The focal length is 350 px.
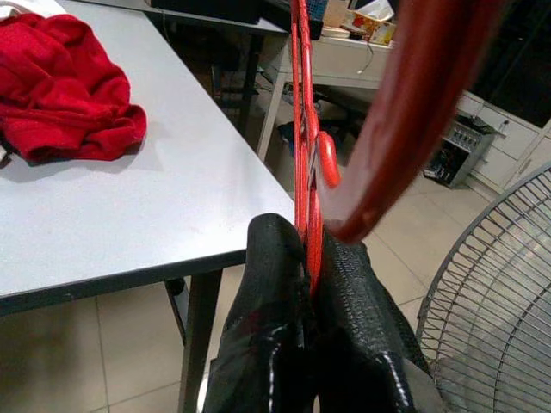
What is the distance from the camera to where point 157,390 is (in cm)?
87.2

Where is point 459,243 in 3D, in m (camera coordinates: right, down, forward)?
(0.183, 0.039, 0.340)

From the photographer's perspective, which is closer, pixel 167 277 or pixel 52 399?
pixel 167 277

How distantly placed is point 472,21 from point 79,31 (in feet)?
1.219

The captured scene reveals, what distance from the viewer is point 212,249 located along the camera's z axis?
0.854 ft

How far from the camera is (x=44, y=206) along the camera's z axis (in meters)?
0.249

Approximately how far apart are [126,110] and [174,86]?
155 mm

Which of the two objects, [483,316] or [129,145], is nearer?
[483,316]

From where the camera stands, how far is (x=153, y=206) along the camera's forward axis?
0.279 metres

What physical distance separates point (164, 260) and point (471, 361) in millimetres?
267

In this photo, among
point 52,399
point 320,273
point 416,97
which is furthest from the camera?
point 52,399

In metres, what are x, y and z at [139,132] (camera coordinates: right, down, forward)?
(-0.128, -0.068, 0.337)

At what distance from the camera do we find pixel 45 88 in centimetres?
28.5

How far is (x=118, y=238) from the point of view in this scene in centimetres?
24.4

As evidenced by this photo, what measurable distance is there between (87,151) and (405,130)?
0.317 meters

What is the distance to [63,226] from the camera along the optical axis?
240mm

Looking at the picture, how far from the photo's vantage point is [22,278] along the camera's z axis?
0.666 ft

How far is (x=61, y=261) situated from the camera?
0.218 meters

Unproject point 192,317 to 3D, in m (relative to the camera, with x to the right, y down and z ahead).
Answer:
(-0.096, 0.136, 0.418)

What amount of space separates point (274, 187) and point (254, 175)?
0.026 metres

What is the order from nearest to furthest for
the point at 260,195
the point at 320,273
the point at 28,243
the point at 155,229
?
the point at 320,273
the point at 28,243
the point at 155,229
the point at 260,195

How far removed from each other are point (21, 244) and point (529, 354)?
14.32 inches

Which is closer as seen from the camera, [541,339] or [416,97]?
[416,97]
